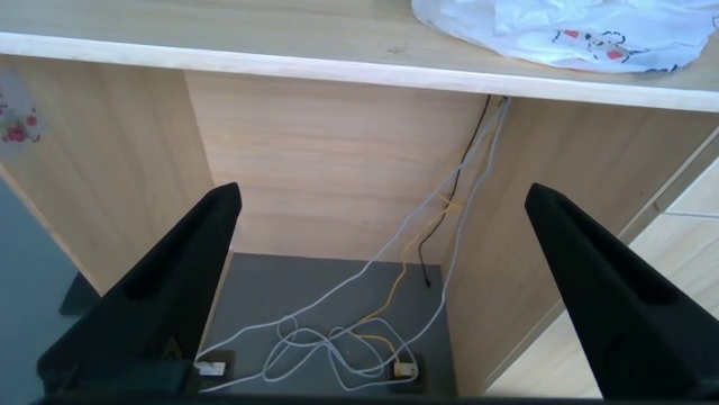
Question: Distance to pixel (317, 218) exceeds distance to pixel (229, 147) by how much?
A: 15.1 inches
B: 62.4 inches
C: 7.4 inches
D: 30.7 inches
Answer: C

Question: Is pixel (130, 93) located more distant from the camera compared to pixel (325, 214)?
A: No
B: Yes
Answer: A

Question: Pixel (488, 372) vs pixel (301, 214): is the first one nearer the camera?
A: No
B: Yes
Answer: B

